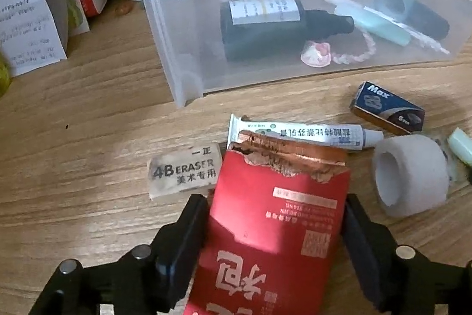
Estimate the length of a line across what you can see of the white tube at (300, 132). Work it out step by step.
True size ≈ 8.6 cm
Edges: (229, 129), (383, 136)
Size in pixels = √((383 - 229)² + (136 - 129)²) = 154 px
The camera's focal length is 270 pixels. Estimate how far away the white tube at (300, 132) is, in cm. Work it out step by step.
Depth = focal length × true size / size in pixels = 270 × 8.6 / 154 = 15.1 cm
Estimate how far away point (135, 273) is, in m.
0.064
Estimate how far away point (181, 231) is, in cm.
8.7
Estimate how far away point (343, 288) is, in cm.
10.5
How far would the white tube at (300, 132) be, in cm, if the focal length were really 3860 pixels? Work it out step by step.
Depth = focal length × true size / size in pixels = 3860 × 8.6 / 154 = 215.6 cm
